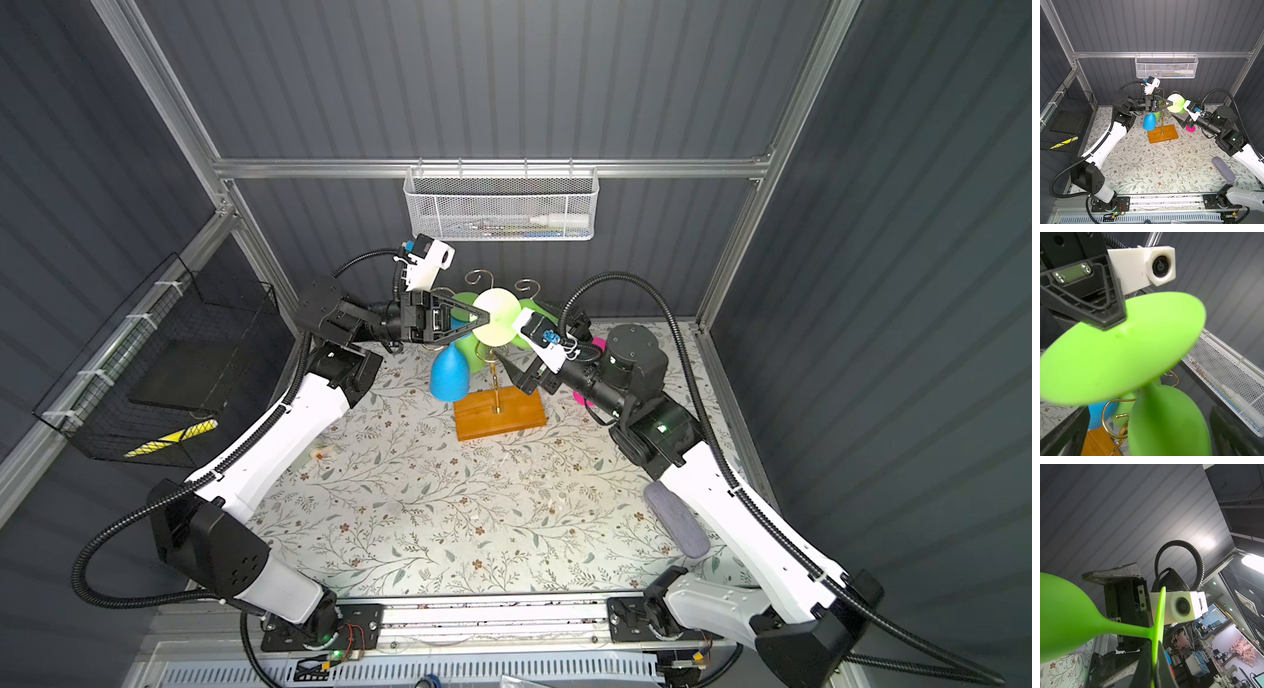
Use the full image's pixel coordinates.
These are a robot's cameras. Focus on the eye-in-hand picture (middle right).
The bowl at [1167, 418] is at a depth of 3.5 inches.
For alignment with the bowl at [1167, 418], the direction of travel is right.
